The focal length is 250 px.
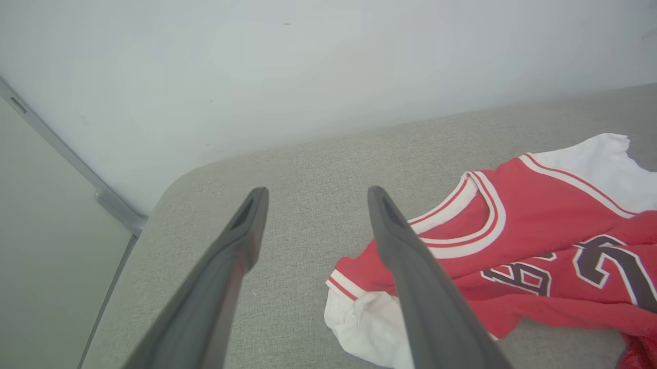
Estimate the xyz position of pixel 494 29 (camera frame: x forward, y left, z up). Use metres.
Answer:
(0.511, -0.353, 0.309)

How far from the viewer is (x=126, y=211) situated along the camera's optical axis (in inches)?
30.14

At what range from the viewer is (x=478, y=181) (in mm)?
312

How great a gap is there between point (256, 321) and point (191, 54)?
51.5 cm

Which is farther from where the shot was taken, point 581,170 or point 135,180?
point 135,180

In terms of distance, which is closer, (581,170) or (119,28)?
(581,170)

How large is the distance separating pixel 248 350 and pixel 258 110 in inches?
19.68

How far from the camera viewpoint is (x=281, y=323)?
0.240 meters

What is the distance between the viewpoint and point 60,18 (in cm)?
43.4

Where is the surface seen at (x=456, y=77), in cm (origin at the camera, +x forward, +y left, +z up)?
(57.8, -30.2, 23.1)

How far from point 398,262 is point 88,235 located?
2.835 ft

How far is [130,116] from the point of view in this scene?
583mm

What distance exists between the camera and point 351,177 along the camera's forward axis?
1.220ft

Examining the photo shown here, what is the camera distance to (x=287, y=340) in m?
0.230

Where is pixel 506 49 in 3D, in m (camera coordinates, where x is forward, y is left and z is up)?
(0.541, -0.401, 0.282)

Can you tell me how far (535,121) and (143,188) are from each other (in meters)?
0.960

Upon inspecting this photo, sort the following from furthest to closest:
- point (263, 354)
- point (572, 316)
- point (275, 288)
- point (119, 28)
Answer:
point (119, 28) → point (275, 288) → point (263, 354) → point (572, 316)

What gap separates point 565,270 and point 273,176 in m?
0.365

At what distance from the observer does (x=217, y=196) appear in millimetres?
396

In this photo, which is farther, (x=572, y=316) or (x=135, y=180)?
(x=135, y=180)

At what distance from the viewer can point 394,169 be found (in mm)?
370

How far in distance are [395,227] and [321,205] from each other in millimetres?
262

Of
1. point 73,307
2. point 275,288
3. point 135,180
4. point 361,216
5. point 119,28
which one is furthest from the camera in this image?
point 135,180
